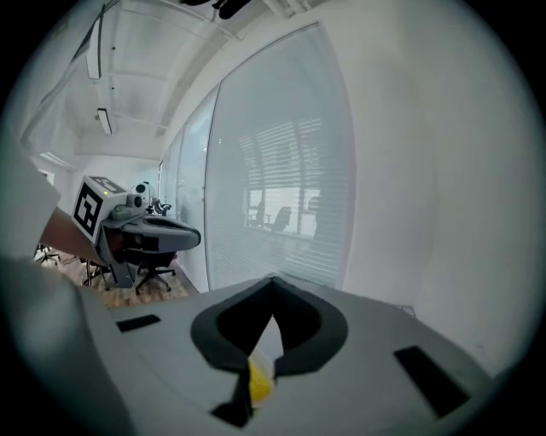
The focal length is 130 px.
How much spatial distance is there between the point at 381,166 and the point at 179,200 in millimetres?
2087

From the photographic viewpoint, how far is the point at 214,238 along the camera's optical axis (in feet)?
3.179

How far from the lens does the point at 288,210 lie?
557 millimetres

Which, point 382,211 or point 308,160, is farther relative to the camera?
point 308,160

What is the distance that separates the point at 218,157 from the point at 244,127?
317mm

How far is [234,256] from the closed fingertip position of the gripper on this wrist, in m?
0.790

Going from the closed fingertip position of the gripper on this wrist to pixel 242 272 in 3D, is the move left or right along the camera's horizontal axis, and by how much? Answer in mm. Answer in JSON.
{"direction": "left", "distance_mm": 184}

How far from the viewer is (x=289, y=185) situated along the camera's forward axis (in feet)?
1.795

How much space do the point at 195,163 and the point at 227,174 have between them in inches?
26.62

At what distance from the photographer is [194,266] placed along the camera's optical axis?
4.407ft

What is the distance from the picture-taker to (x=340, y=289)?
16.12 inches

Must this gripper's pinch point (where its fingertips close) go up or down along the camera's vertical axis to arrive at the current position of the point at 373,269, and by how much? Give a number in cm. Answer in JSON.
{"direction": "down", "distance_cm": 12.7}

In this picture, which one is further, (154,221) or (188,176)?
(188,176)

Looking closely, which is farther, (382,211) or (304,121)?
(304,121)

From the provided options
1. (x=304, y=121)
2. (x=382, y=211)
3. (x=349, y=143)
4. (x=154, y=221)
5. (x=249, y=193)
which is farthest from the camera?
(x=249, y=193)

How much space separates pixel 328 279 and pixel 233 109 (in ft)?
4.012

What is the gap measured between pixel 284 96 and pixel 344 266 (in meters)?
0.836

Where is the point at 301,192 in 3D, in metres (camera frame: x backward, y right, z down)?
(-0.516, 0.120, -0.098)

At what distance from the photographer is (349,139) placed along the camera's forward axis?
0.379 metres

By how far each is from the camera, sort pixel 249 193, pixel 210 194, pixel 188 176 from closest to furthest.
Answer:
pixel 249 193 → pixel 210 194 → pixel 188 176

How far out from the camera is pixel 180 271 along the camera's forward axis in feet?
5.538

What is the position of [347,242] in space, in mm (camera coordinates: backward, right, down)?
(-404, 262, 93)

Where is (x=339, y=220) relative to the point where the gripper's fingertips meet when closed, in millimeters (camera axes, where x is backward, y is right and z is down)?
(-323, 247, -34)

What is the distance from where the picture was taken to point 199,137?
3.790 ft

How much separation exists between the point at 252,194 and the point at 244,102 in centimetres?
67.5

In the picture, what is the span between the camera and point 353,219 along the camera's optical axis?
38.9 cm

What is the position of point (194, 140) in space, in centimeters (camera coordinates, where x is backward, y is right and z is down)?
(-124.8, -92.4, -89.5)
